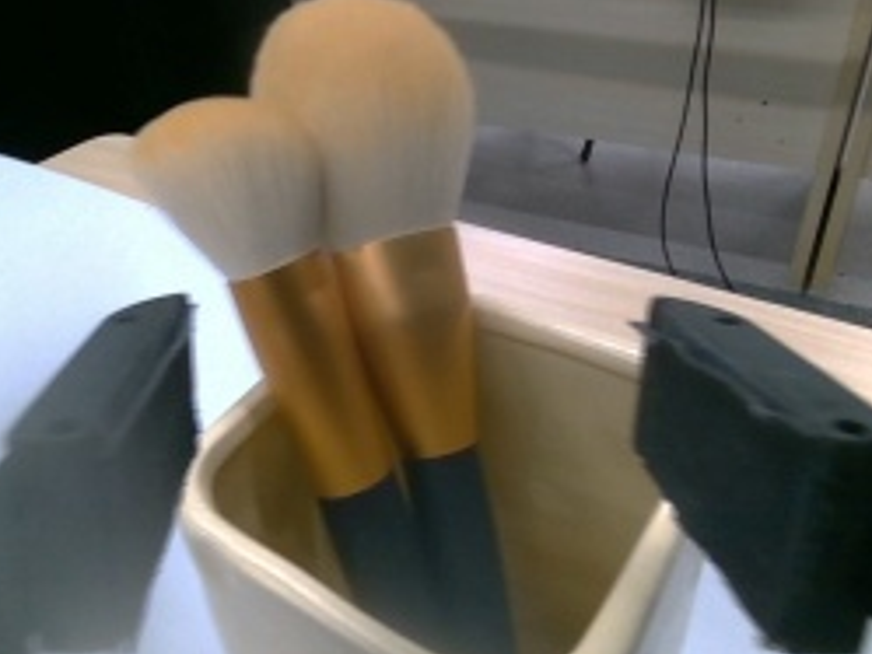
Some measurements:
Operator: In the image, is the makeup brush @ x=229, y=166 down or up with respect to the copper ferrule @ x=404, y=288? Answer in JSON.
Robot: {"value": "up"}
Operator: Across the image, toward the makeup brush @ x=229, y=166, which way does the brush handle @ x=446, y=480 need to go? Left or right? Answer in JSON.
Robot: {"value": "left"}
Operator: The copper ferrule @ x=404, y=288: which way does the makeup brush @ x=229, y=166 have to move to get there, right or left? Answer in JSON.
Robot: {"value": "right"}
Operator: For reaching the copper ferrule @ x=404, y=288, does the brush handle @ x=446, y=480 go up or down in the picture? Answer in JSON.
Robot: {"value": "up"}
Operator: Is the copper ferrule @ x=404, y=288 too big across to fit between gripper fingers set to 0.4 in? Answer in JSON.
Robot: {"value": true}
